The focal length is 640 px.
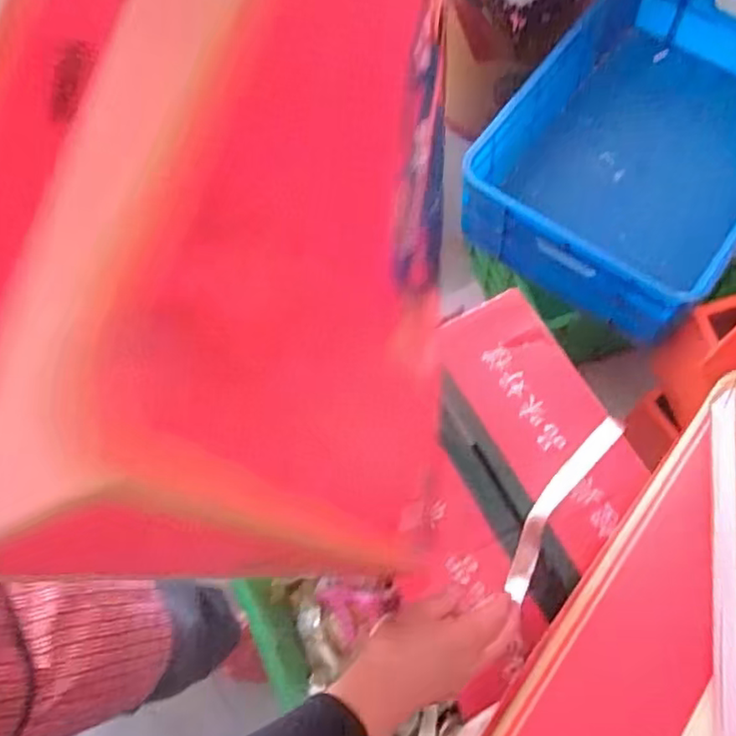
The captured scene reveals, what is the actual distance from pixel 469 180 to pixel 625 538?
1.558 feet

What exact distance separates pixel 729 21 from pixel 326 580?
1.042 metres

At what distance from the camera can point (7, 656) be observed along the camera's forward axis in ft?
1.437

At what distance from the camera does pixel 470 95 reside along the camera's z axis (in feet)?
3.886

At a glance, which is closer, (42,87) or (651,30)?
(42,87)

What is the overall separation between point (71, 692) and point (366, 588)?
44.5cm

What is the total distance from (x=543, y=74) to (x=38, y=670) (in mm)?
855

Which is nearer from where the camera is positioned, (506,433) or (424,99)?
(424,99)

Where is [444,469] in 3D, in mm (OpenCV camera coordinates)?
(79, 102, 638)

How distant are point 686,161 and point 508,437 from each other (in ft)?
2.144

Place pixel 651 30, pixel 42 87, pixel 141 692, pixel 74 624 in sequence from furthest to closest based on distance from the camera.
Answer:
pixel 651 30 → pixel 141 692 → pixel 74 624 → pixel 42 87

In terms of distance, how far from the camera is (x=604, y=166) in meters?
0.996

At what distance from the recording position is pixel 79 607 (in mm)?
513

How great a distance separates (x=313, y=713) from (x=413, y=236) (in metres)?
0.284

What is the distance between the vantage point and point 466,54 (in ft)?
3.690

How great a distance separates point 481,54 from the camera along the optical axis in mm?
1113

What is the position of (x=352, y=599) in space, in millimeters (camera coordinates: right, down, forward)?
(-17, 320, 886)

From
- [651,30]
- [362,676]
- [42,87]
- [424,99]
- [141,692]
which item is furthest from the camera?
[651,30]

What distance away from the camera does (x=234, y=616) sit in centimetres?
97.9

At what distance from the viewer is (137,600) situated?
58.3cm

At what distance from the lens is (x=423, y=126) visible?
31.8cm

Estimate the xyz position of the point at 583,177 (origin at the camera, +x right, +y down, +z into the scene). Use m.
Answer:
(0.339, -0.297, 0.975)

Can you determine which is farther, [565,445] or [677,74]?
[677,74]
